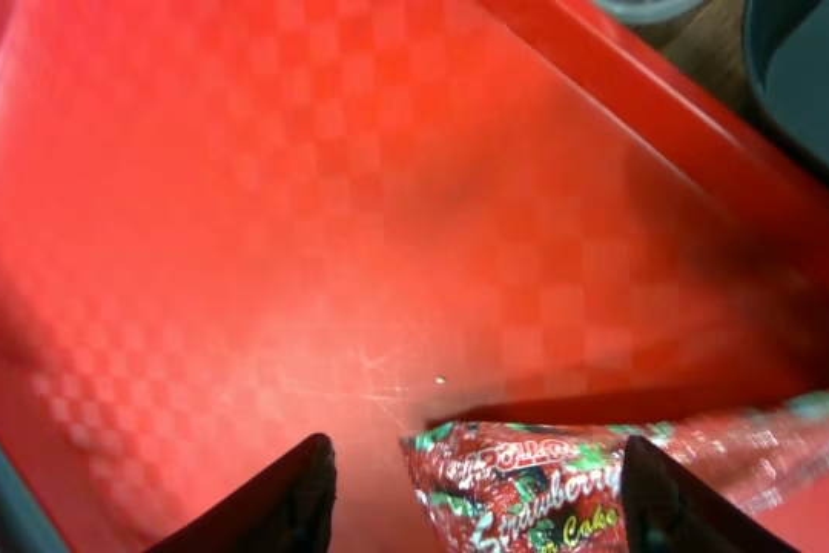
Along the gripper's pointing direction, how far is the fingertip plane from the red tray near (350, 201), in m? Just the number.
0.091
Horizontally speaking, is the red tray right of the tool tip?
Nope
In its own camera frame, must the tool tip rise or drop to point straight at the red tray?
up
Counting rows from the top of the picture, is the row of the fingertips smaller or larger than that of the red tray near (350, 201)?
Larger
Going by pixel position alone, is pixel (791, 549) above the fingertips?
Nope
